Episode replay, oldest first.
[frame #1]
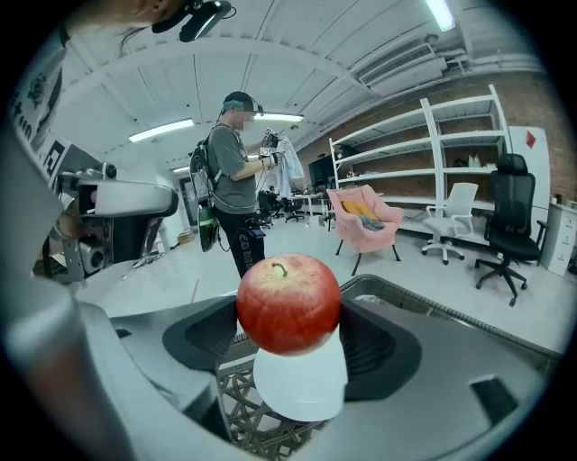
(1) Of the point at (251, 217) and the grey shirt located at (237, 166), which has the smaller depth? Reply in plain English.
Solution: In the depth comparison of the point at (251, 217) and the grey shirt located at (237, 166), the closer one is the grey shirt located at (237, 166).
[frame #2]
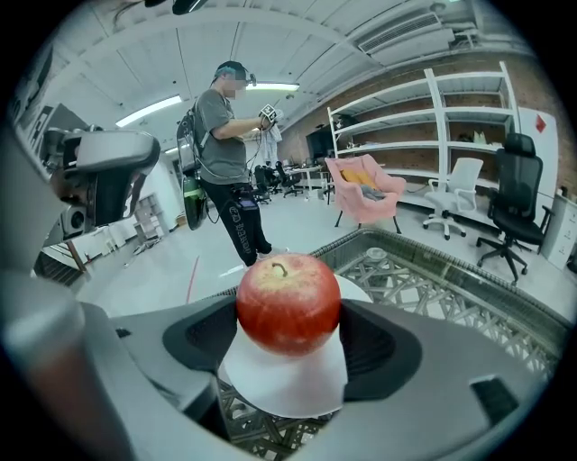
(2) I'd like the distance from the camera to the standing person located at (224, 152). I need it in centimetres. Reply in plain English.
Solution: The standing person located at (224, 152) lies at roughly 71 cm from the camera.
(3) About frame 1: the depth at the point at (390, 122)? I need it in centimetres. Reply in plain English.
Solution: By my estimate, the point at (390, 122) is 144 cm from the camera.
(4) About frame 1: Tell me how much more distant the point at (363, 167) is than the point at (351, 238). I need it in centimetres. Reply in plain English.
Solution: The additional distance from the camera to the point at (363, 167), beyond the point at (351, 238), is 127 cm.
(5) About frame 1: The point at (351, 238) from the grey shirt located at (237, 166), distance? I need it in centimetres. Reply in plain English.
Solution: The distance of the point at (351, 238) from the grey shirt located at (237, 166) is about 118 cm.
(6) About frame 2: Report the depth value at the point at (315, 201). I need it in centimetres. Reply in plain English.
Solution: By my estimate, the point at (315, 201) is 286 cm from the camera.
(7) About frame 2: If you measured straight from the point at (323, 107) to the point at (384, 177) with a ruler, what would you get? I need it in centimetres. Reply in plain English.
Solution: The Euclidean distance from the point at (323, 107) to the point at (384, 177) measures 306 cm.
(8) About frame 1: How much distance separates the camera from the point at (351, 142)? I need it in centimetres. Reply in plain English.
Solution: By my estimate, the point at (351, 142) is 238 cm from the camera.
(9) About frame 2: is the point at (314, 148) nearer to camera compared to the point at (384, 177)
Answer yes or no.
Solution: No.
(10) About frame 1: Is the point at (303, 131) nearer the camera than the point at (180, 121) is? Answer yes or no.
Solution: No.
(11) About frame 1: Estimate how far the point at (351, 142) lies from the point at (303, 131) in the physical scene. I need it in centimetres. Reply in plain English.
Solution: The real-world distance between the point at (303, 131) and the point at (351, 142) is approximately 179 cm.
